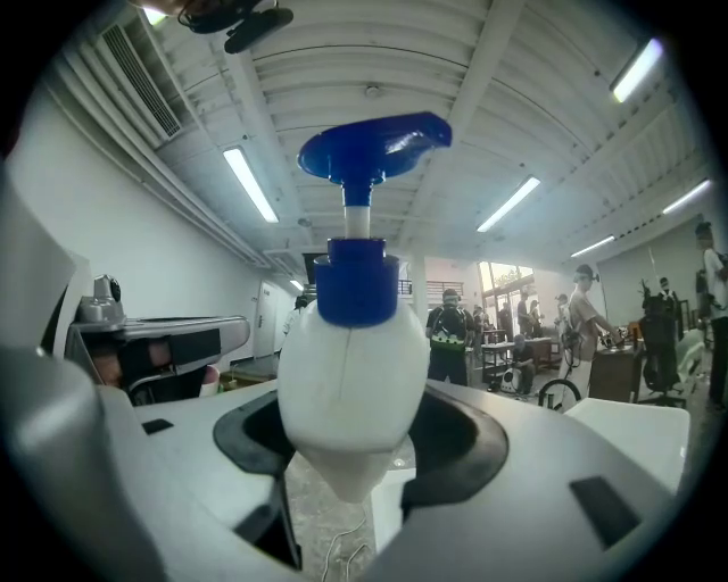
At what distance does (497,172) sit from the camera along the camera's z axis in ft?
4.888

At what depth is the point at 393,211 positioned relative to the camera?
247.8cm

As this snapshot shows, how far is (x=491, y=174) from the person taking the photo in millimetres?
1545

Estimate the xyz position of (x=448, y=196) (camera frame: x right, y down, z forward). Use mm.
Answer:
(1232, -1360, 2046)

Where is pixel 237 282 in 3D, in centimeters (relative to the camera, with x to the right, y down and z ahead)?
(-253.9, -24.1, 313.6)

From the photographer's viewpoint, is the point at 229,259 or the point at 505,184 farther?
the point at 229,259

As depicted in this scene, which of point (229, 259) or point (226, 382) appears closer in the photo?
point (226, 382)

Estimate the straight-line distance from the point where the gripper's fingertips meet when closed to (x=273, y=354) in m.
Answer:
5.344

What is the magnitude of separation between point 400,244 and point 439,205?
1.048 m

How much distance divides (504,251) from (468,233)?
1530 millimetres

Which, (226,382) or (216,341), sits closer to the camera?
(216,341)

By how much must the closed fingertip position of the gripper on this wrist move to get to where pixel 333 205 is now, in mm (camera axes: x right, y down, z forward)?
(-370, -1350, 2227)

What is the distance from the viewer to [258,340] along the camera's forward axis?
387.0cm

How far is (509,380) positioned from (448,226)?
2851mm

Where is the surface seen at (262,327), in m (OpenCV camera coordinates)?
(-2.498, 0.869, 4.040)

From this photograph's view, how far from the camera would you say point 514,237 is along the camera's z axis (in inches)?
107.65

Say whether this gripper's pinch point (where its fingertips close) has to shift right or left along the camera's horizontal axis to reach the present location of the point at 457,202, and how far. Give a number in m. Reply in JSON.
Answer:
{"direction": "right", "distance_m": 1.441}

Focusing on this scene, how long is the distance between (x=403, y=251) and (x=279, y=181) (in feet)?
7.858

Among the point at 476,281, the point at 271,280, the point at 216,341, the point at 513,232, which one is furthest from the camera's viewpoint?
the point at 476,281

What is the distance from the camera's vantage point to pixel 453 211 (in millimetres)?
2356

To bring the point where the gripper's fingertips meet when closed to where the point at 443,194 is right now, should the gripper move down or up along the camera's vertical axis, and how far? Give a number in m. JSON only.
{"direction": "up", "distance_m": 1.420}

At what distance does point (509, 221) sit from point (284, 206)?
369.9cm

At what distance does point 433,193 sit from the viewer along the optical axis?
2.052 m

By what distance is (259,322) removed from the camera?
155.96 inches

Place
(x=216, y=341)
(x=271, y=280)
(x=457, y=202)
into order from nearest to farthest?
(x=216, y=341) < (x=457, y=202) < (x=271, y=280)

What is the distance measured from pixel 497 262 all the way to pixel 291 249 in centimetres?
461.8

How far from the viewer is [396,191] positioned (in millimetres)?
2052
